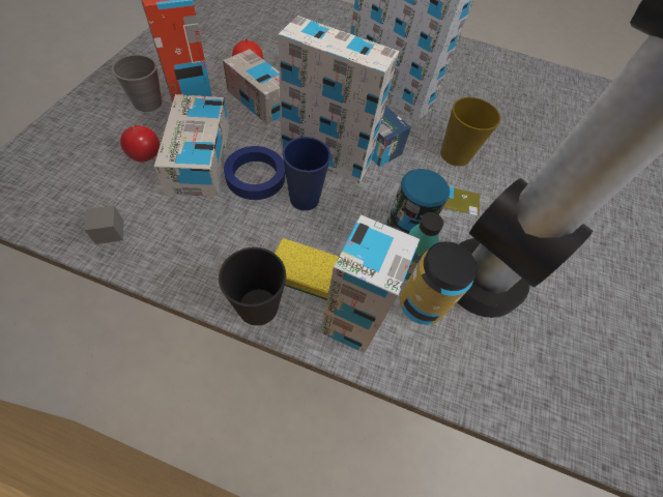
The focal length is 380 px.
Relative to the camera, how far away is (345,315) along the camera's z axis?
465 mm

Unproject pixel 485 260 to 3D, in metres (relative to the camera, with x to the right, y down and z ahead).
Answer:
(0.216, 0.017, 0.539)

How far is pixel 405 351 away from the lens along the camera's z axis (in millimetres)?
551

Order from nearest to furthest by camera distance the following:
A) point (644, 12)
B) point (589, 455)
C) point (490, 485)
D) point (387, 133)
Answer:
point (644, 12) → point (589, 455) → point (387, 133) → point (490, 485)

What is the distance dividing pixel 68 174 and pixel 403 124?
1.938 ft

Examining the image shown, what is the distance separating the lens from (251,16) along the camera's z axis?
963 mm

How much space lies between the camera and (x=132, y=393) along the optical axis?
4.076 feet

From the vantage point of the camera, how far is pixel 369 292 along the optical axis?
39.4 cm

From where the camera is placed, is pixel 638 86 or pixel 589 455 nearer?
pixel 638 86

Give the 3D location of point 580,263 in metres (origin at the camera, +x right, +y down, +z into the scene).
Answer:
(0.428, 0.026, 0.660)

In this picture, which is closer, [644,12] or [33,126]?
[644,12]

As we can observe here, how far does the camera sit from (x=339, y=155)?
2.208 ft

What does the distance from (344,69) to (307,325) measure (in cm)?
36.7

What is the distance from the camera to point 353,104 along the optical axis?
1.889ft

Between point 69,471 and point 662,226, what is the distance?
1.024 metres

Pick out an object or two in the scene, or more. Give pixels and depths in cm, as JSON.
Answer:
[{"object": "box", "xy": [193, 146], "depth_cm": 62.5}, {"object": "cup", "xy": [306, 181], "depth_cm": 58.7}]

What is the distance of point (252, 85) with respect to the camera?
2.362 feet

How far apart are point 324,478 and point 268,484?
16.8cm
